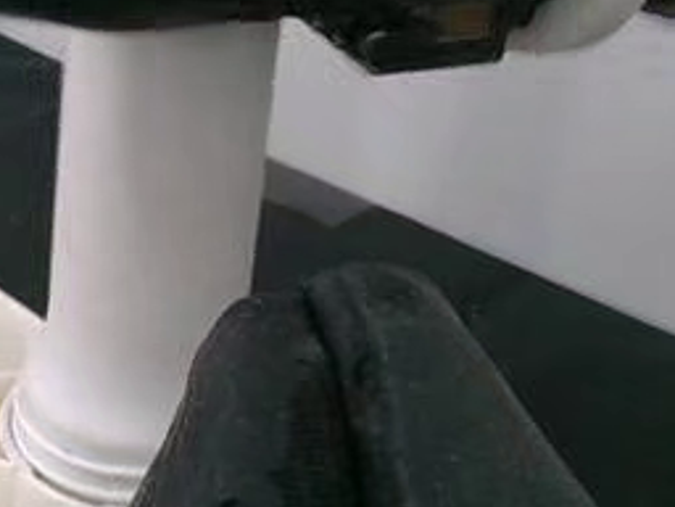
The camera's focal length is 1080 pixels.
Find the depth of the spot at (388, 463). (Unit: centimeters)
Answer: Maybe 6.7 cm.
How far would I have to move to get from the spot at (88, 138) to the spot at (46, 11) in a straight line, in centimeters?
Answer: Straight line: 4.8 cm.
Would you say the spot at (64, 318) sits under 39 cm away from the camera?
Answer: Yep.
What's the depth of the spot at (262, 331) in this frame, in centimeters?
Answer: About 8.1 cm.
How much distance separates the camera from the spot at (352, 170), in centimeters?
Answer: Close to 45.0 cm.
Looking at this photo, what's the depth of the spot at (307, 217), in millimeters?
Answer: Approximately 423 mm.
